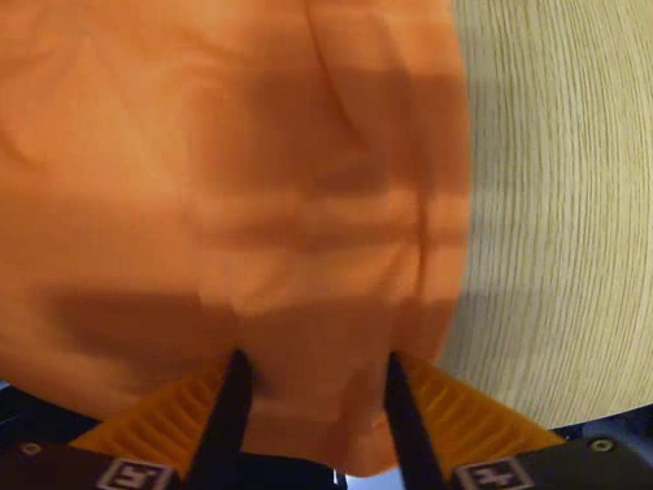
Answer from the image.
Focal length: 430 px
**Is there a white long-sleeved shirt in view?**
no

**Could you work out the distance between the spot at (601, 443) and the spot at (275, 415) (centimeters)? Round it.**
The real-world distance between the spot at (601, 443) and the spot at (275, 415) is approximately 11 centimeters.

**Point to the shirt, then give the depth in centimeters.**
(177, 104), 13 centimeters

